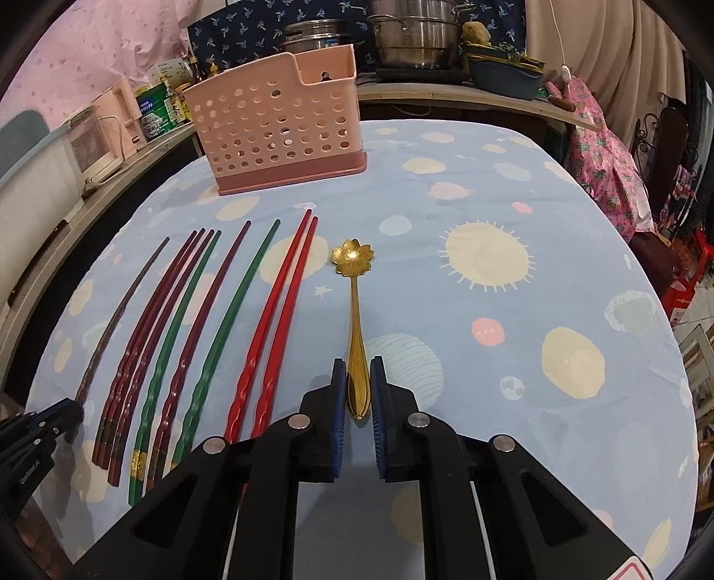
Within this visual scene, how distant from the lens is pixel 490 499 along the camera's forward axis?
54 millimetres

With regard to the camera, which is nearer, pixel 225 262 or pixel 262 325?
pixel 262 325

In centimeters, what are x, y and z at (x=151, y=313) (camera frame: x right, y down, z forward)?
(-17.3, 1.1, 18.3)

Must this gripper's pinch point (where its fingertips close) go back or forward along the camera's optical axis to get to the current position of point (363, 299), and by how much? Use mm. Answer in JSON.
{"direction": "forward", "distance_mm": 37}

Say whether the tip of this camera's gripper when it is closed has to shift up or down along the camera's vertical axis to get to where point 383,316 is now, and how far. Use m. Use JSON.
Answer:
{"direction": "up", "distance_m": 0.027}

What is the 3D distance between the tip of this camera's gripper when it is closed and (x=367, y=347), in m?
0.020

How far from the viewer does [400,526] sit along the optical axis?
3.41 inches

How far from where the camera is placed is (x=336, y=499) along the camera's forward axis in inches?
3.85

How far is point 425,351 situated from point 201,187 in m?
0.378

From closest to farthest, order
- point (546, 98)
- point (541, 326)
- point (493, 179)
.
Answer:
1. point (541, 326)
2. point (493, 179)
3. point (546, 98)

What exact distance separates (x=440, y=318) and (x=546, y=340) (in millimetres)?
66

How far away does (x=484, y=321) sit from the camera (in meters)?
0.144

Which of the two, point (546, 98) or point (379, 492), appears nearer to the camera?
point (379, 492)

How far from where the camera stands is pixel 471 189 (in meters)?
0.231

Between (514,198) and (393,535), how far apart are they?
0.885 feet

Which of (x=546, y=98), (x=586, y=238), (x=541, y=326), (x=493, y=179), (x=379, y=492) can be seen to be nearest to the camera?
(x=379, y=492)

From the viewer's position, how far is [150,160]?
0.383m

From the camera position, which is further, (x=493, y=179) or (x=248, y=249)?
(x=493, y=179)

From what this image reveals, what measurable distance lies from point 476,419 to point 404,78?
2.853 feet

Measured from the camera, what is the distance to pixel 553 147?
61.1cm

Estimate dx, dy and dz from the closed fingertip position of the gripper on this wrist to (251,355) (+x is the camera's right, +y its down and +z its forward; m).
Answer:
(-0.062, -0.005, 0.018)

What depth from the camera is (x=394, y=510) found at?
0.092 metres

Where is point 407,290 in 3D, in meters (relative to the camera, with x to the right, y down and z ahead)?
(0.029, -0.005, 0.166)

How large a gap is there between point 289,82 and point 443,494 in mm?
300

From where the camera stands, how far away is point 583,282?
0.150 meters

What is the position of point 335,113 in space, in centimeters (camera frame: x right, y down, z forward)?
(-2.2, -18.3, 22.7)

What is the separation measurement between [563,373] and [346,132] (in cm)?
27.8
